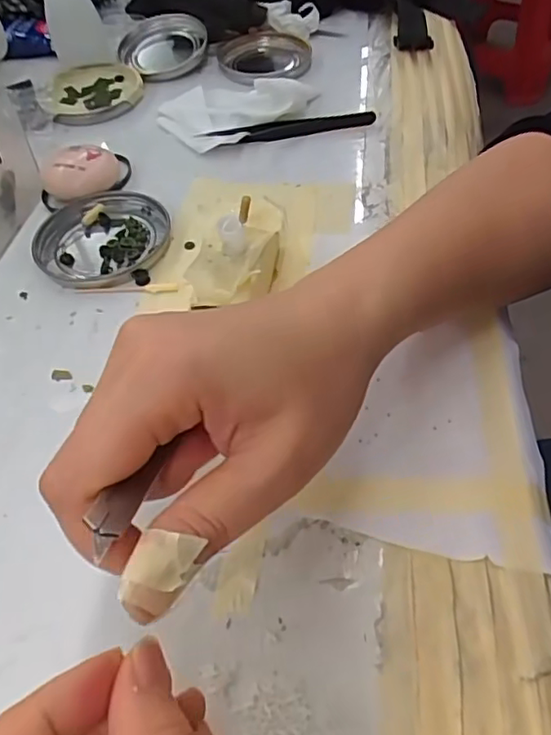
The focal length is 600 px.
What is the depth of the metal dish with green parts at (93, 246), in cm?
36.0
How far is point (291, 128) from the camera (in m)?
0.427
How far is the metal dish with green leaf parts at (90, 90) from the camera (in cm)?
47.9
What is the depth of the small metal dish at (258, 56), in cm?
50.9
